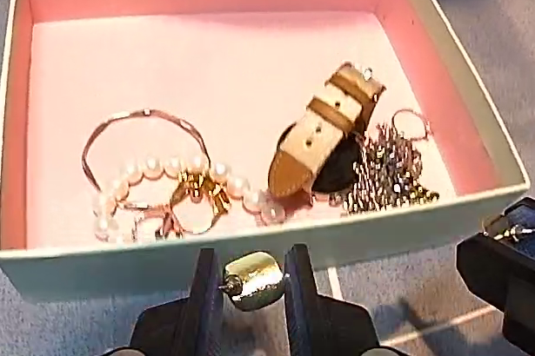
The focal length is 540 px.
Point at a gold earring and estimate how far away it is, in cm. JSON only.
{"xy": [252, 280], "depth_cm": 12.2}
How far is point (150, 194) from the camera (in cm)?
21.7
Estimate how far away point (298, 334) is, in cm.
8.9
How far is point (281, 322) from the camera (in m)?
0.196
